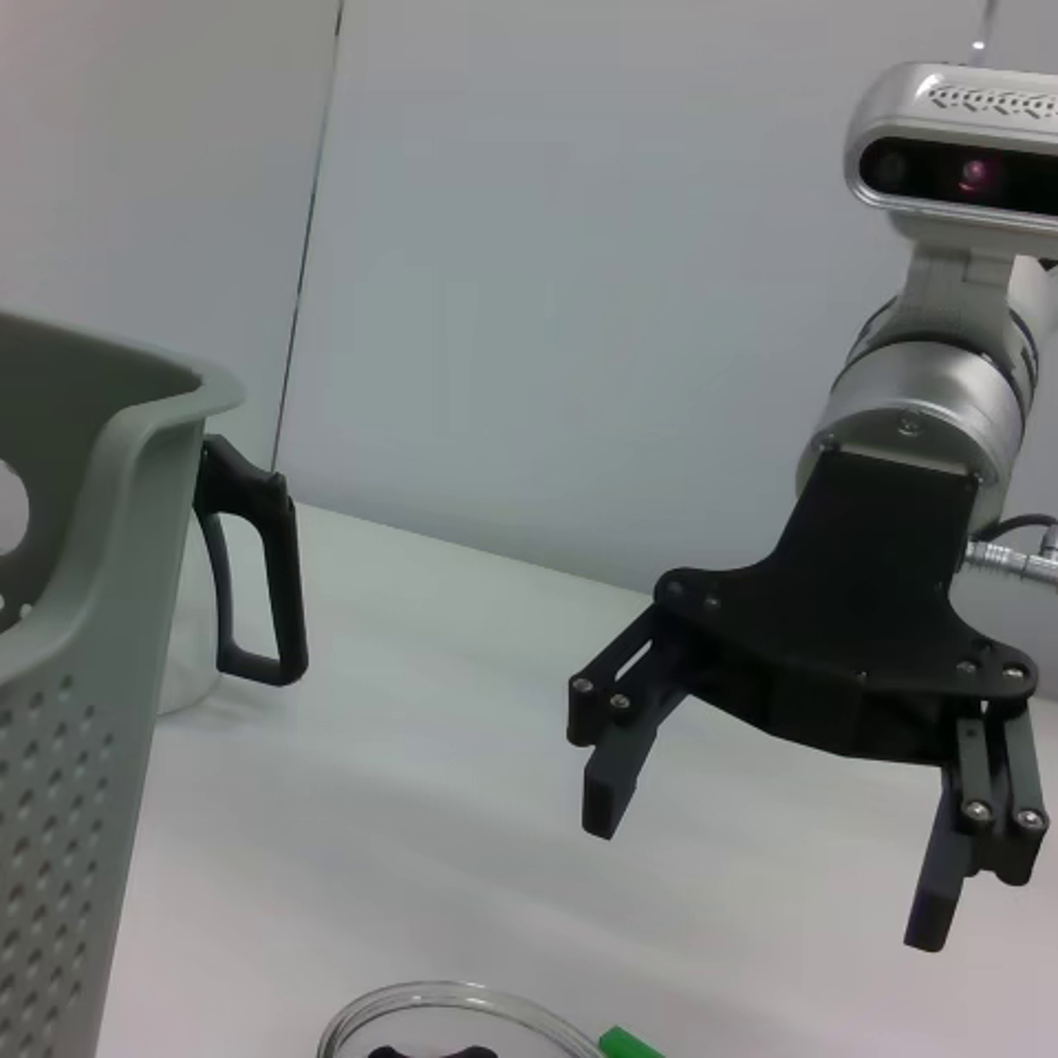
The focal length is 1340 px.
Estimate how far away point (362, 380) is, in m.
0.943
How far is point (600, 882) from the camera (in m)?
0.509
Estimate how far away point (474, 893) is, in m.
0.485
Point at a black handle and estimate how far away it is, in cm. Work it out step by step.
Location: (234, 486)
Edge pixels: (236, 451), (269, 685)
Apparent size = √((269 − 236)² + (685 − 451)²) = 236 px
Actual size ≈ 10.5 cm
Depth = focal length × actual size ÷ apparent size = 1340 × 10.5 ÷ 236 = 59.6 cm
